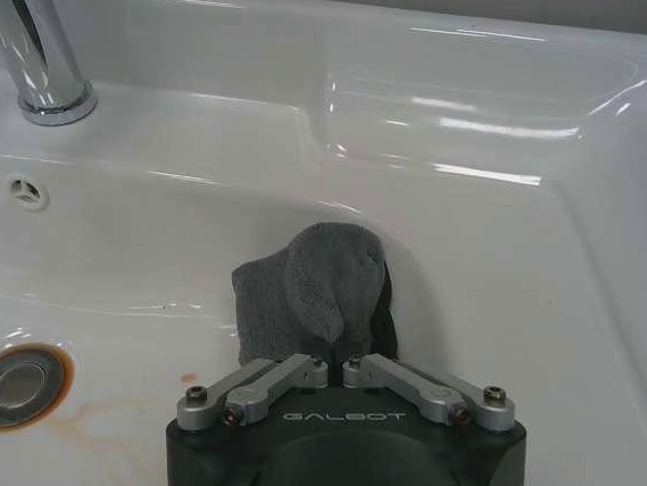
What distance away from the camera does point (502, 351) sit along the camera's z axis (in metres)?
0.21

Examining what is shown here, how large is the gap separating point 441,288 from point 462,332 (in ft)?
0.09

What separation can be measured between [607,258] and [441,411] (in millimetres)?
177

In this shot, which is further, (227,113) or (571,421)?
(227,113)

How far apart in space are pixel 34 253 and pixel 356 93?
258 mm

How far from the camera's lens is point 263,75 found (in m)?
0.32

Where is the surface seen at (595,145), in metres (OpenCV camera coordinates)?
(0.175, -0.063, 0.290)

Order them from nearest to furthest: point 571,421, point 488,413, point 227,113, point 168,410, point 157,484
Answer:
point 488,413
point 571,421
point 157,484
point 168,410
point 227,113

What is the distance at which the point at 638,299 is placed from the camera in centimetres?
22.2

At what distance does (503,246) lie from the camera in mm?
255

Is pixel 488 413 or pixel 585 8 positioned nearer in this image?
pixel 488 413

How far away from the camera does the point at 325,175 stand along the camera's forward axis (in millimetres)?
287

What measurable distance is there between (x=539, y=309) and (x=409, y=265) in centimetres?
6.8

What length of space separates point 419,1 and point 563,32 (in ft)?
0.32

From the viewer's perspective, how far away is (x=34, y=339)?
1.040ft

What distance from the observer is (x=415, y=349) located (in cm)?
21.5

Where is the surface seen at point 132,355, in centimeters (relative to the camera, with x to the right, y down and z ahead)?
(-13.7, 8.1, 31.0)

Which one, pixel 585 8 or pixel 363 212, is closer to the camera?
pixel 363 212

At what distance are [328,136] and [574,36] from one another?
0.17 metres

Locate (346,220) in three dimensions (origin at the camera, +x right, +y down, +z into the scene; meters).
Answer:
(0.013, -0.014, 0.271)

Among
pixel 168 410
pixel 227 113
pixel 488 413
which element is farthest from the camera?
pixel 227 113

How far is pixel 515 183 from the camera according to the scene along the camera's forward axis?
29.3 centimetres

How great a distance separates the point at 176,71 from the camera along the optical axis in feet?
1.05
